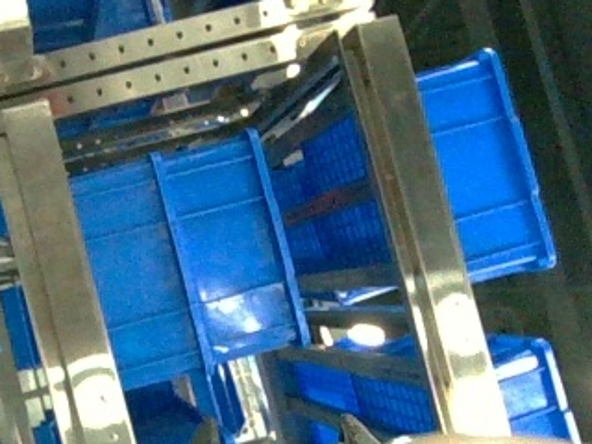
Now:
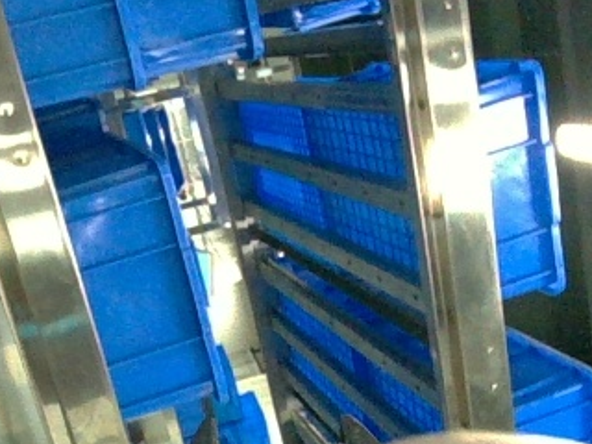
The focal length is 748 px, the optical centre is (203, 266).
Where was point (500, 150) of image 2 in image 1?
[523, 416]
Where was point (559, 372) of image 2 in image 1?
out of view
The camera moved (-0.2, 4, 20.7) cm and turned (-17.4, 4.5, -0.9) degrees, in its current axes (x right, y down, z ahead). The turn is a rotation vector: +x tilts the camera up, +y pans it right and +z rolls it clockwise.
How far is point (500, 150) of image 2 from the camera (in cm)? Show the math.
In image 1: (523, 416)
Lens distortion: small
With the camera's turn undone = (523, 416) rotated by (17.4, -4.5, 0.9) degrees = (451, 190)
Parallax in x = 451 − 500 = -49 px
Pixels from centre = 451 − 203 = 248 px
Depth = (focal length × move right − pixels from centre × move ahead) / parallax = (748 × (-0.2) − 248 × 20.7) / (-49) = (-149.6 − 5133.6) / (-49) = -5283.2 / (-49) = 107.8 cm
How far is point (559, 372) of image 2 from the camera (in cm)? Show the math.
In image 1: out of view, so can't triangulate
Estimated depth ≈ 117.9 cm
